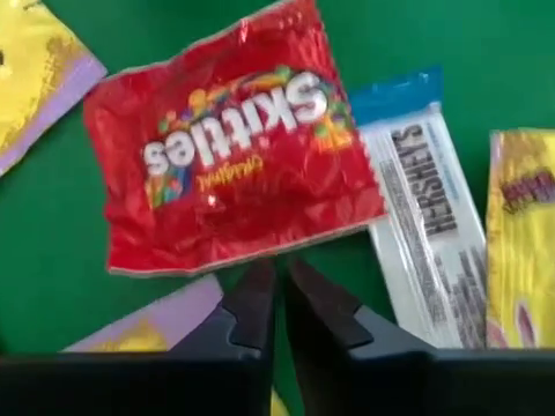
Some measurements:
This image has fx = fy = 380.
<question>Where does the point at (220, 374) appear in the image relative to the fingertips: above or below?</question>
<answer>below</answer>
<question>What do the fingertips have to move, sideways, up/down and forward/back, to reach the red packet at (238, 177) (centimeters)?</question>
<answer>1.3 to the left, 2.7 up, 0.7 forward</answer>
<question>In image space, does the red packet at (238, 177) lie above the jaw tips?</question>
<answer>yes</answer>
